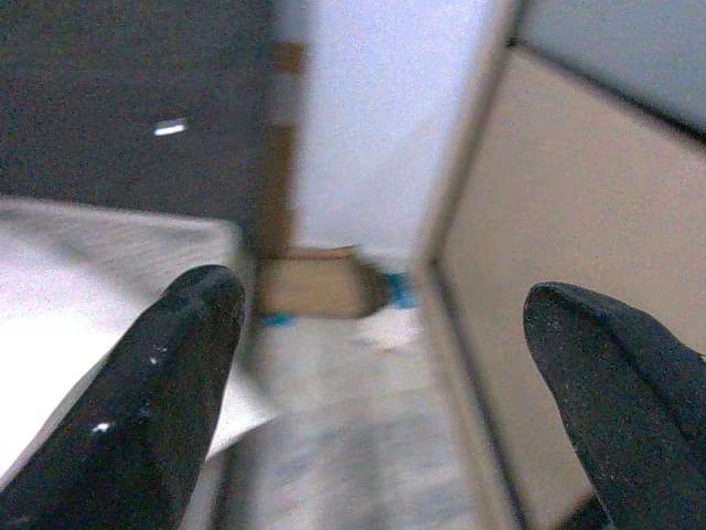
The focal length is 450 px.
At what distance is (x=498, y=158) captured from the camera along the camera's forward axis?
910 millimetres

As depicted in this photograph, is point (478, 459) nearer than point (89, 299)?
No

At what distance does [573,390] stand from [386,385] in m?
0.956

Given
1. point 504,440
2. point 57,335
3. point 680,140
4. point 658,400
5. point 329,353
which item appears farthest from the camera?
point 329,353

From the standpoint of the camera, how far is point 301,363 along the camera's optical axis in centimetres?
99.9

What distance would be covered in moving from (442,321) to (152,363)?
1054 mm

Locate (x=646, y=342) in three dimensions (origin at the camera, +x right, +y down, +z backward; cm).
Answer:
(4.5, 1.2, -7.0)

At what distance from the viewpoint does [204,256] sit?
2.222 feet

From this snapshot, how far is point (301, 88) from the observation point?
978 millimetres

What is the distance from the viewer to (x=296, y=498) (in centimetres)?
80.1

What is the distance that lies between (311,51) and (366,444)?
81.0cm

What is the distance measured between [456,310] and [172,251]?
0.642 metres

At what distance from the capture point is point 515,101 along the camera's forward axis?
0.867 metres

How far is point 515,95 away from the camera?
86.9 centimetres

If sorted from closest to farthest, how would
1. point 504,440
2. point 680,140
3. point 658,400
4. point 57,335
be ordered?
point 658,400
point 57,335
point 680,140
point 504,440

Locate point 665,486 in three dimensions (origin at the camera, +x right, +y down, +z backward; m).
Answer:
(0.042, 0.031, -0.062)

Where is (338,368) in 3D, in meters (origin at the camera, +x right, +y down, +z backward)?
(-0.042, 0.234, -1.013)

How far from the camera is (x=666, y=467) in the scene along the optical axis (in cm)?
6.1

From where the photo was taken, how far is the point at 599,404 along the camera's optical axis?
7.6 cm

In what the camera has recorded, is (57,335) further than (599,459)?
Yes

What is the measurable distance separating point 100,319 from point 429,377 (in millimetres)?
797

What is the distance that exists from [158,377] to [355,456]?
34.74 inches

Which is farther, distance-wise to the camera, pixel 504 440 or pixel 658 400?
pixel 504 440
